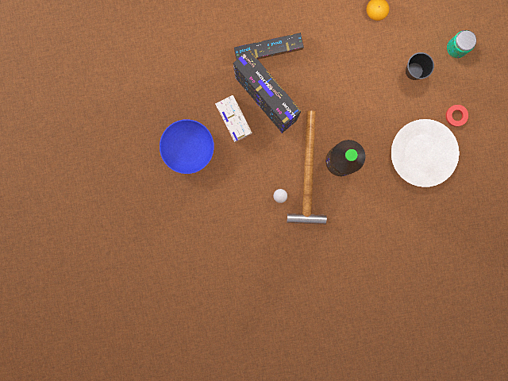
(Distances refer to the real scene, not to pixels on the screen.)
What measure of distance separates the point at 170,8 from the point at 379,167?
2.455ft

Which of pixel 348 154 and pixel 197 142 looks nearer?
pixel 348 154

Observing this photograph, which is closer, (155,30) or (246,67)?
(246,67)

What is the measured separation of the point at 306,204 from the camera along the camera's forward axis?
280.1cm

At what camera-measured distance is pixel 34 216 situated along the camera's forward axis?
2.827 m

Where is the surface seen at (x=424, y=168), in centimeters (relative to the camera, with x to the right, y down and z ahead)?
(48.4, -6.2, 282.4)

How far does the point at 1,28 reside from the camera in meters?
2.837

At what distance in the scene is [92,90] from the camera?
283.4cm

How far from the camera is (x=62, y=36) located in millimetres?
2837

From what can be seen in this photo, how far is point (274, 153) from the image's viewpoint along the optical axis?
9.284 feet

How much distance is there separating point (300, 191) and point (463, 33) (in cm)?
62.7

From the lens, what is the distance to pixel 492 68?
283.4 centimetres

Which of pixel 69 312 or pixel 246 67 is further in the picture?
pixel 69 312

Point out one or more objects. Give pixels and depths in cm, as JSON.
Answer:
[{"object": "box", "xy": [272, 47], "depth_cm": 279.6}, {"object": "bowl", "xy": [186, 146], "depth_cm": 282.6}]

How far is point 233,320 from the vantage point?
111.04 inches

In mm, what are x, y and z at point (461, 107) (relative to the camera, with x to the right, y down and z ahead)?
(588, -235, 2813)

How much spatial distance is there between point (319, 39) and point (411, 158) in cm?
42.9

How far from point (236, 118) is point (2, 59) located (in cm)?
69.1
